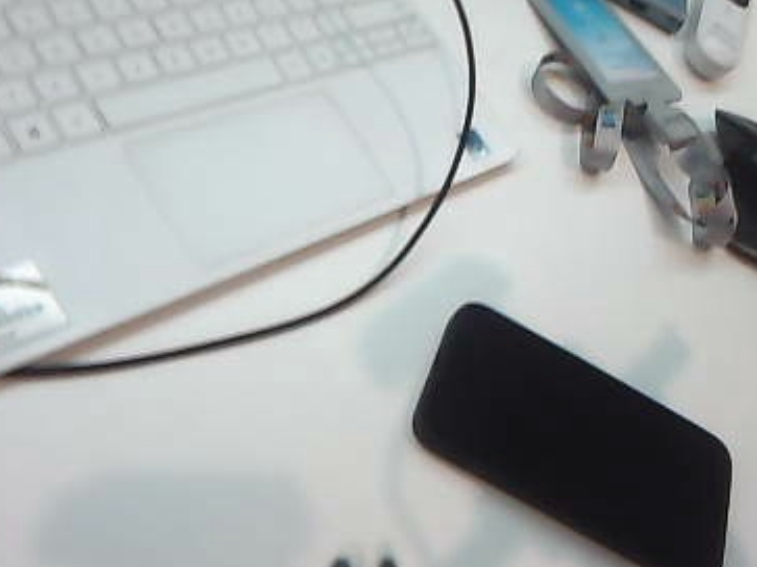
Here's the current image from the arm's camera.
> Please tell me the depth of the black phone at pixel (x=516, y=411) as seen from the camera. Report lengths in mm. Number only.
435
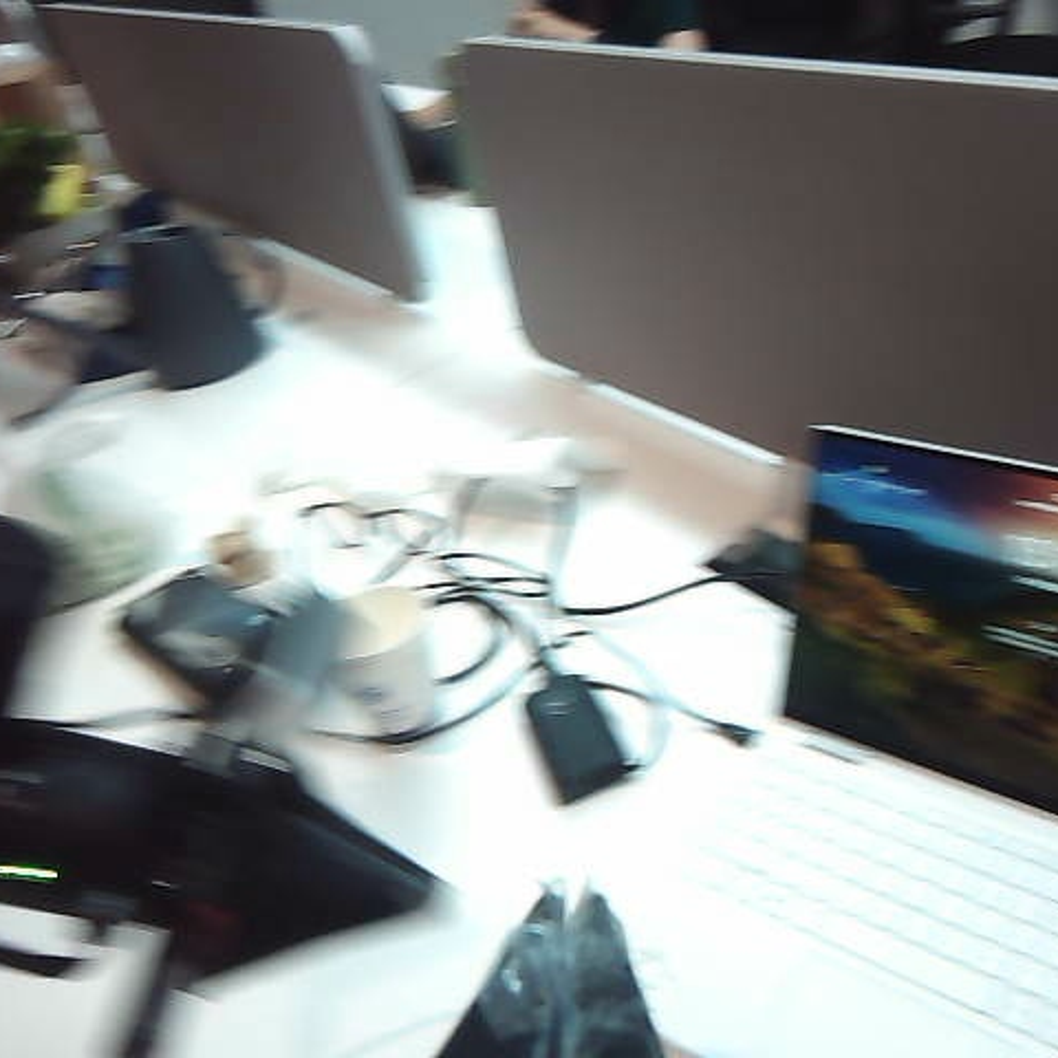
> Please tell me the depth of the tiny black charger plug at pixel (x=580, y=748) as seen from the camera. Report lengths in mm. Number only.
648
